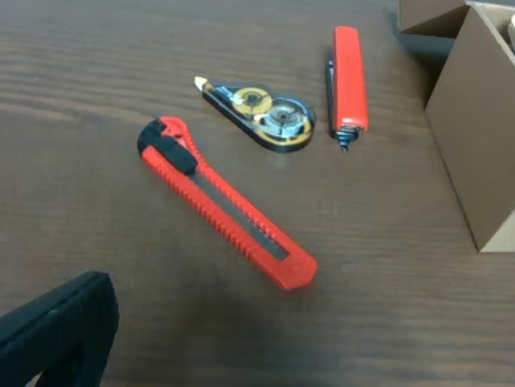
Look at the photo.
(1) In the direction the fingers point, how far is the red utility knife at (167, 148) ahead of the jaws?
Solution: Still 17.6 centimeters.
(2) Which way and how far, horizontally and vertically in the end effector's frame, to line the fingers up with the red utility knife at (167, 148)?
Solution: The in-plane displacement from the gripper axis to the red utility knife at (167, 148) amounts to 9.4 centimeters to the left and 5.4 centimeters down.
